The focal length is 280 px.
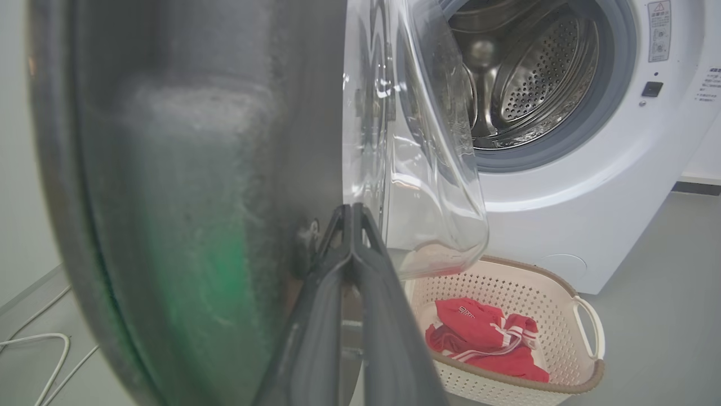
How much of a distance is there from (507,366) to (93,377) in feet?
2.605

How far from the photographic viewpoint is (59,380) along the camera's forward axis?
1.709ft

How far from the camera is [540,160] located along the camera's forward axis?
498mm

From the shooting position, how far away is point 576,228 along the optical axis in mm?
531

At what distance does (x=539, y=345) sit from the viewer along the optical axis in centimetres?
52.7

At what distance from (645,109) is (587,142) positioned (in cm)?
8.8

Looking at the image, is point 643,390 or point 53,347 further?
point 53,347

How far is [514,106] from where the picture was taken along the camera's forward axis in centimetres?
80.7

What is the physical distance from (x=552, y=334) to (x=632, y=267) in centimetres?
41.6

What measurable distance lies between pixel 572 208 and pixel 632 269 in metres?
0.405

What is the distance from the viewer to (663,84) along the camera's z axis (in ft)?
1.264

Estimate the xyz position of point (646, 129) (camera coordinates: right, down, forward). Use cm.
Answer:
(46.4, -10.7, 42.2)

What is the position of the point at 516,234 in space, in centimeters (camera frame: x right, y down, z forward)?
(33.1, 8.1, 57.4)

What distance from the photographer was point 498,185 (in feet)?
1.776

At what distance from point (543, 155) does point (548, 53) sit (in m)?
0.420

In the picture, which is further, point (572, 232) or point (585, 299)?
point (585, 299)

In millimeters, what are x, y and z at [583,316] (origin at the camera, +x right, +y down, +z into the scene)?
(388, 207, 460)

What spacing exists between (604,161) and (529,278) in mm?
255

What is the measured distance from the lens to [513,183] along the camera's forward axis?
0.532 metres

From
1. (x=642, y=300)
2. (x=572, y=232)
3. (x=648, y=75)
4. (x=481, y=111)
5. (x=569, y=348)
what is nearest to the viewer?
(x=648, y=75)

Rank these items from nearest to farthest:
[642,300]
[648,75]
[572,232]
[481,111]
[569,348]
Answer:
[648,75]
[569,348]
[572,232]
[642,300]
[481,111]

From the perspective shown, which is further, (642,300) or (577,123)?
(642,300)

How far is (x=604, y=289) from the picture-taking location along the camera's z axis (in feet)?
2.139
